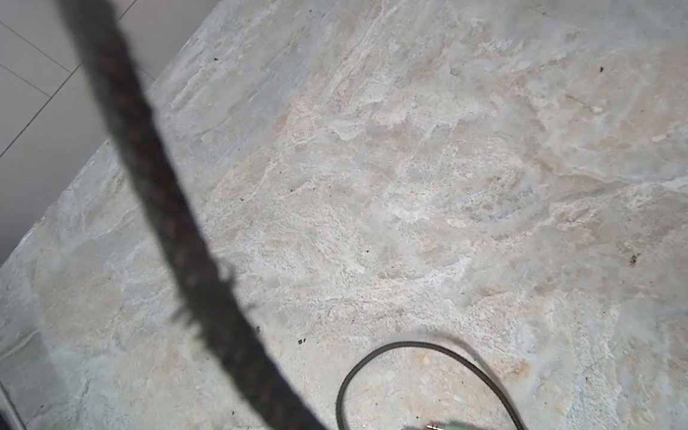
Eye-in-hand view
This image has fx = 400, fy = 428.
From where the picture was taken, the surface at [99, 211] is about 21 inches away.
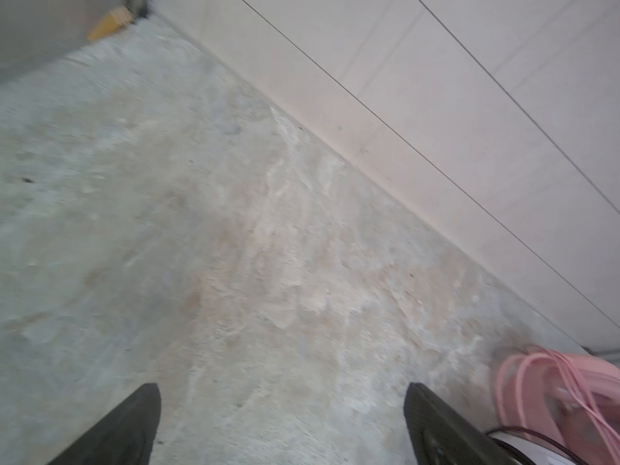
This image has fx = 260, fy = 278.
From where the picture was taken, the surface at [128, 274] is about 8 inches away.
